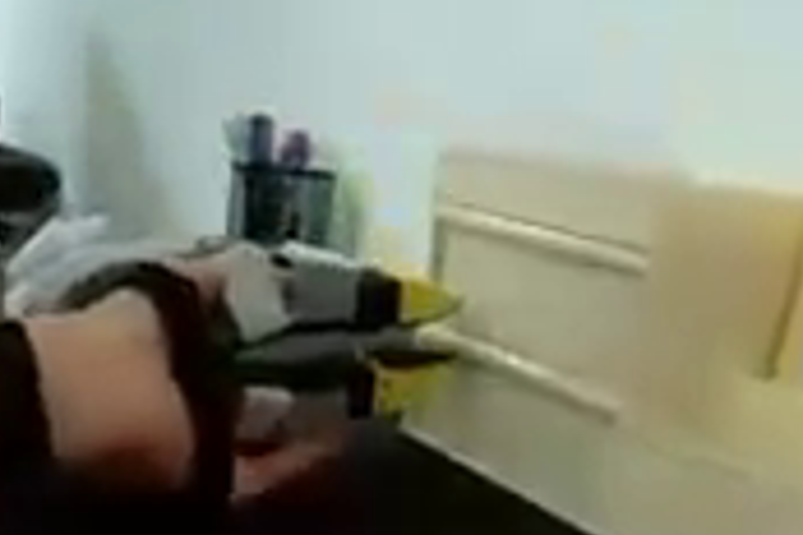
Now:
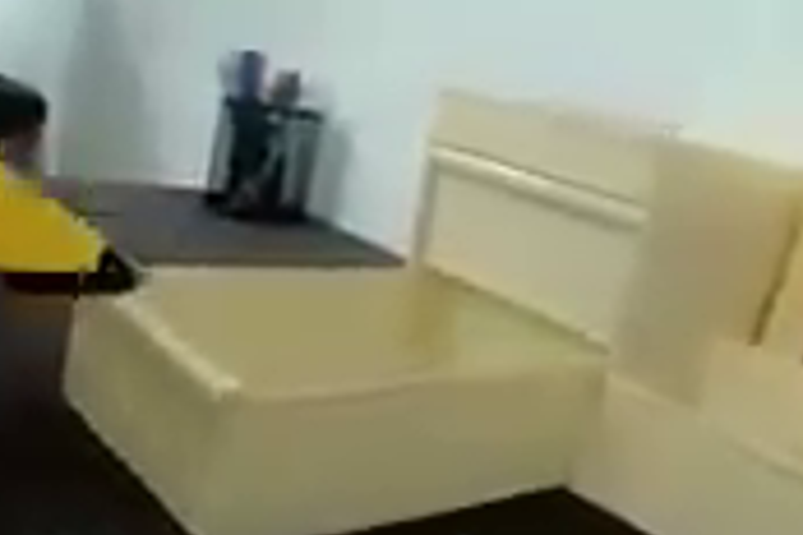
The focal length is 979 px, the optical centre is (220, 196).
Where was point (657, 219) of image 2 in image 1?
[662, 262]
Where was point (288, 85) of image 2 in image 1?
[297, 145]
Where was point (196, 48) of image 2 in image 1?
[203, 112]
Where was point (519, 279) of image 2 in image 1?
[529, 331]
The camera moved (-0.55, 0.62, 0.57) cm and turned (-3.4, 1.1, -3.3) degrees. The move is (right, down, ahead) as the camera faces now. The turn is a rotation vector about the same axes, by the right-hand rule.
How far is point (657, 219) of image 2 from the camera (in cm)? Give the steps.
Match in image 1: (662, 262)
Lens distortion: too large to triangulate
Estimated depth ~ 35.5 cm
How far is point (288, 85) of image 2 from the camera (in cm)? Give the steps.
Match in image 1: (297, 145)
Lens distortion: small
With the camera's turn undone = (297, 145) rotated by (3.4, -1.1, 3.3) degrees = (283, 91)
Disparity in y = 91 - 85 = 6 px, too small to triangulate
Estimated depth ~ 86.0 cm
